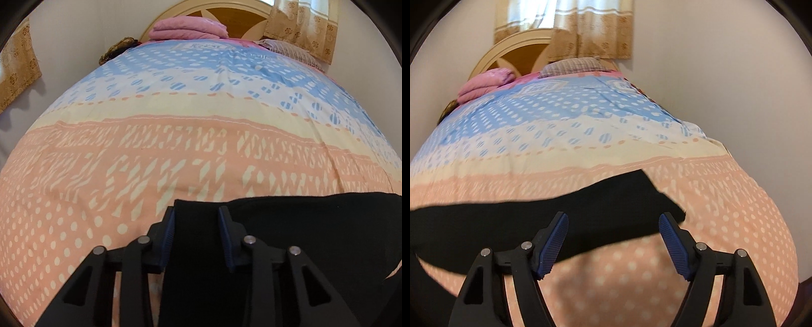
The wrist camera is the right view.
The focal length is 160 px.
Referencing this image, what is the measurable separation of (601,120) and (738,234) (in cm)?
41.9

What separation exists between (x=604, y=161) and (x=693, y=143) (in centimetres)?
22.7

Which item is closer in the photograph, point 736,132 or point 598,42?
point 736,132

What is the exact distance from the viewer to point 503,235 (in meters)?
0.167

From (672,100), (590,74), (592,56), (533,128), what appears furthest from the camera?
(672,100)

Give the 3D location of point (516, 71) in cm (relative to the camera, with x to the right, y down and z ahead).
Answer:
(-101.8, -108.2, 113.4)

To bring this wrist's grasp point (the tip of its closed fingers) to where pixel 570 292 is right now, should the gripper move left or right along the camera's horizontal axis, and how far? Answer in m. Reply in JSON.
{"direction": "left", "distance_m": 0.046}

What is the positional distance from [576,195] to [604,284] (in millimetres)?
137

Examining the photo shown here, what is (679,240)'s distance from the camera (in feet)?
0.259

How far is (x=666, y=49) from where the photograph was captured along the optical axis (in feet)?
4.208

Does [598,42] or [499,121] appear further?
[598,42]

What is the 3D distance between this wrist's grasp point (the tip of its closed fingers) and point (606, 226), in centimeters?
5.6

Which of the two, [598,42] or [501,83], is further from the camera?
[598,42]

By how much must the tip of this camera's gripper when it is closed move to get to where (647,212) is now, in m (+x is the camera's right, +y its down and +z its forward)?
(0.043, 0.012, 0.060)

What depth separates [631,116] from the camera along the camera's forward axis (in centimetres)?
43.8

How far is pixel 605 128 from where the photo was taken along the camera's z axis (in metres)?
0.393

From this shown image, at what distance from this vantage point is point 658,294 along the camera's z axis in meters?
0.120

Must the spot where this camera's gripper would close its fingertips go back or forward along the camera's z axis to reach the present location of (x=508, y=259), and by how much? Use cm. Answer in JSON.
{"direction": "back", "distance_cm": 7.1}

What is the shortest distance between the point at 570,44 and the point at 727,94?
146.1 cm

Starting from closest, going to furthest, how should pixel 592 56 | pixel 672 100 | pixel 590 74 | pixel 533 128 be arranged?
pixel 533 128 → pixel 590 74 → pixel 592 56 → pixel 672 100

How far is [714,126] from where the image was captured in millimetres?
1048

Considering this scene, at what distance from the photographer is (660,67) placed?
147.7 cm

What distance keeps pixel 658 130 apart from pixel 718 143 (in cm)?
17.8

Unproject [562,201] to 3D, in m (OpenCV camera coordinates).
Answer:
(-0.075, 0.041, 0.223)

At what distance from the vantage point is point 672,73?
1371 mm

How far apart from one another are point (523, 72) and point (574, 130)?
1.498 m

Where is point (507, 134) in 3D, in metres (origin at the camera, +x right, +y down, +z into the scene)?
(-0.325, -0.123, 0.391)
